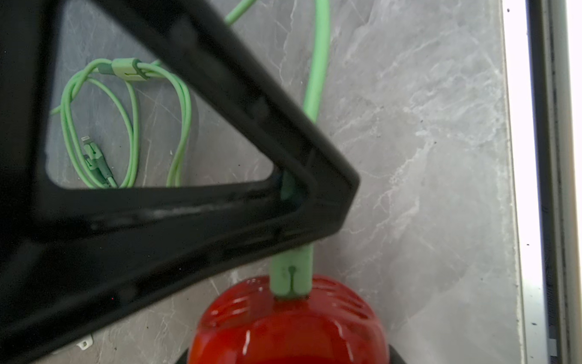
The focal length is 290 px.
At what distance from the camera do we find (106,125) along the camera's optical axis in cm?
24.2

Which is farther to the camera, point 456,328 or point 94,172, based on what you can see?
point 94,172

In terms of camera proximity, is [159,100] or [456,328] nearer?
[456,328]

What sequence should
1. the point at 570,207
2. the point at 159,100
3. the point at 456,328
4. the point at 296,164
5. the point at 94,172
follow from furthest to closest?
1. the point at 94,172
2. the point at 159,100
3. the point at 456,328
4. the point at 570,207
5. the point at 296,164

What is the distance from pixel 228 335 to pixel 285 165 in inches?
1.62

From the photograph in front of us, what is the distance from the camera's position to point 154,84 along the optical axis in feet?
0.699

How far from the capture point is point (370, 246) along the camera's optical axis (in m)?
0.156

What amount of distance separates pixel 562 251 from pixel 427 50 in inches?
3.99

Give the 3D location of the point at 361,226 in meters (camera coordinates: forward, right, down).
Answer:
(0.158, 0.039, 0.023)

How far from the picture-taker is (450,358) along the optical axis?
14.4cm

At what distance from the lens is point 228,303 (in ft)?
0.248

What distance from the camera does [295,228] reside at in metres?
0.063

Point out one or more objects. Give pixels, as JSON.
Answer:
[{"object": "green plug", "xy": [291, 276]}, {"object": "cable", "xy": [319, 58]}, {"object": "electric shaver", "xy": [289, 346]}]

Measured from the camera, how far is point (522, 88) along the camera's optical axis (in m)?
0.124

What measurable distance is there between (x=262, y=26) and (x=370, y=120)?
0.268 ft

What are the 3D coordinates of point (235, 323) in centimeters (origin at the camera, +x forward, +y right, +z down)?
(6.8, -1.4, 3.2)

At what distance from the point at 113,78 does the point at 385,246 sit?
0.233 m

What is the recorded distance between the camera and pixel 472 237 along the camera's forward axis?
0.135m
